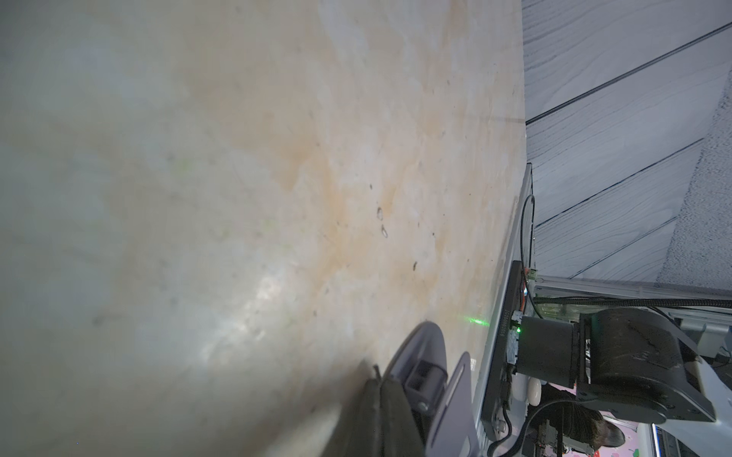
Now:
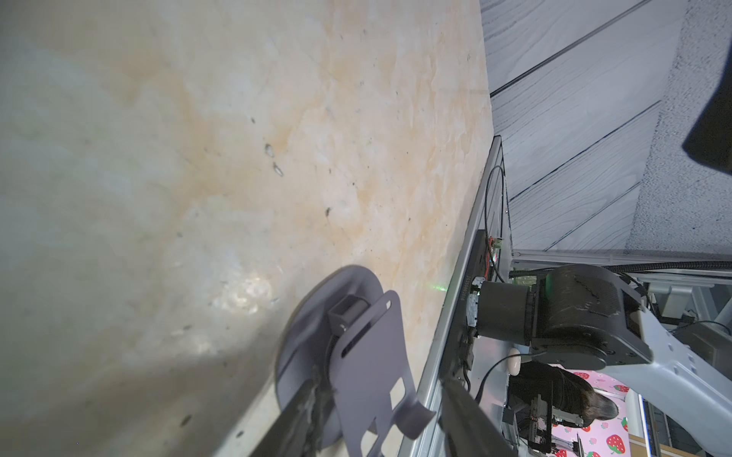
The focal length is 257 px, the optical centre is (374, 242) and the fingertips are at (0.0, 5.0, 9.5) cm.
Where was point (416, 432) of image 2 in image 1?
out of view
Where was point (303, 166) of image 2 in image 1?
[401, 224]
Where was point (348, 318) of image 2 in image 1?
[428, 395]
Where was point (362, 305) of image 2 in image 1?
[438, 374]
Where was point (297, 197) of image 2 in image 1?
[395, 256]
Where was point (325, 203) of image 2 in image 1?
[413, 258]
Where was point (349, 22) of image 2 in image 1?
[438, 75]
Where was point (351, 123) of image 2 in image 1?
[435, 173]
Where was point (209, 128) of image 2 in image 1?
[342, 200]
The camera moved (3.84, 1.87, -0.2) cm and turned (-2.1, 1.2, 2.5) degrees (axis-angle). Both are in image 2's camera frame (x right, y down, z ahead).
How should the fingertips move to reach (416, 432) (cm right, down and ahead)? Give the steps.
Match in image 1: out of view, so can't triangulate
Depth by eye ≈ 14.8 cm
Right of the camera ≈ 2.4 cm
Down from the camera ≈ 10.3 cm
From the fingertips = (right, down, depth) − fingertips = (2.4, 10.3, 14.8) − (0.0, 5.0, 9.5) = (2.4, 5.3, 5.3) cm
If I closed now, would that point be between the fingertips? no
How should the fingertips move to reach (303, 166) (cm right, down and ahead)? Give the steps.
Match in image 1: (401, 224)
Lens distortion: small
Corrected for the turn = (401, 224) rotated by (2.1, -1.2, -2.5) degrees = (395, 214)
Disparity in x = 395 − 303 = 92 px
Pixels from centre = 395 − 374 = 21 px
Depth = (focal length × move right − pixels from centre × move ahead) ÷ disparity = (257 × 3.84 − 21 × (-0.2)) ÷ 92 = (986.88 − (-4.2)) ÷ 92 = 991.08 ÷ 92 = 10.8 cm
Right of the camera ≈ -3.0 cm
Down from the camera ≈ -3.0 cm
From the fingertips = (right, down, depth) − fingertips = (-3.0, -3.0, 10.8) − (0.0, 5.0, 9.5) = (-3.0, -8.0, 1.3) cm
If I closed now, would that point be between the fingertips? no
